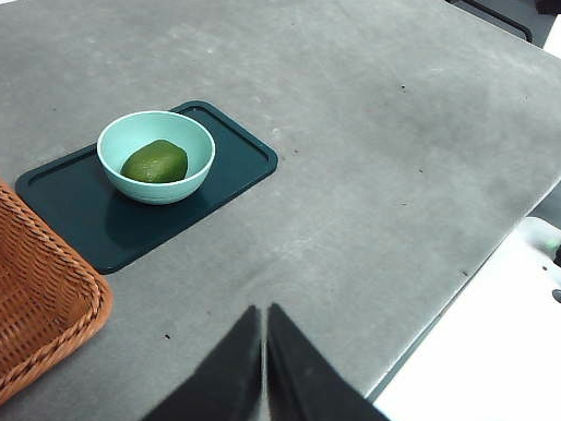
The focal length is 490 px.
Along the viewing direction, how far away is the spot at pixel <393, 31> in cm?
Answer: 90.5
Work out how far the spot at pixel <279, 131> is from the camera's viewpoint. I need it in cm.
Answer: 65.3
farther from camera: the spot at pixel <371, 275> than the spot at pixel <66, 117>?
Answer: No.
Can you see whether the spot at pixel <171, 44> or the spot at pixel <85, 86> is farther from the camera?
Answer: spot at pixel <171, 44>
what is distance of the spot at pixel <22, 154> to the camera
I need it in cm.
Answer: 54.8
